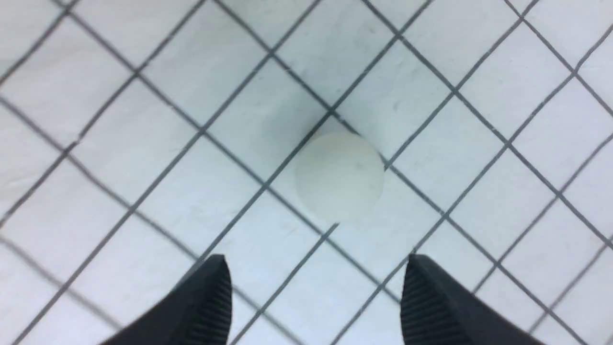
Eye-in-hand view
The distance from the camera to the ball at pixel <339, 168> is 8.2 in.
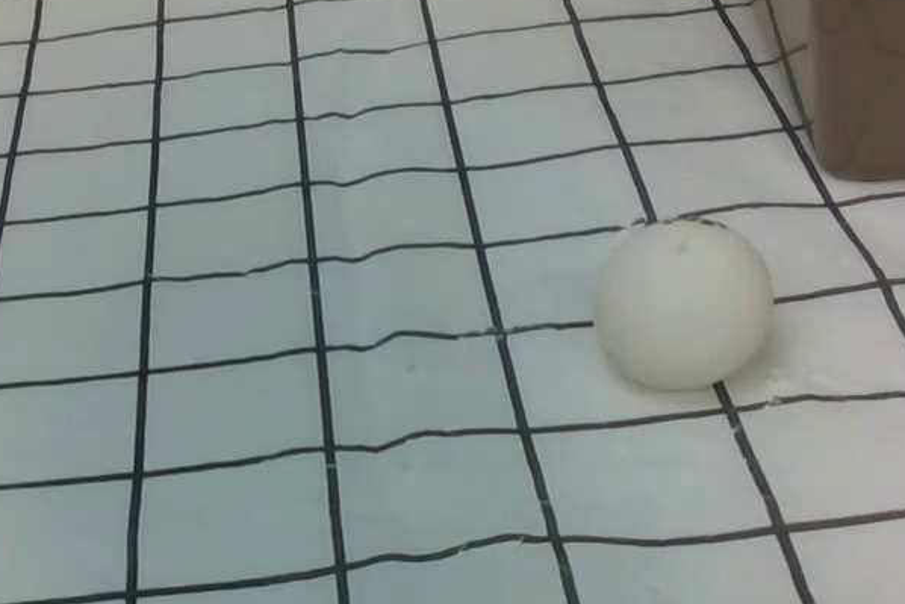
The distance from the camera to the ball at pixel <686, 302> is 12.2 in.
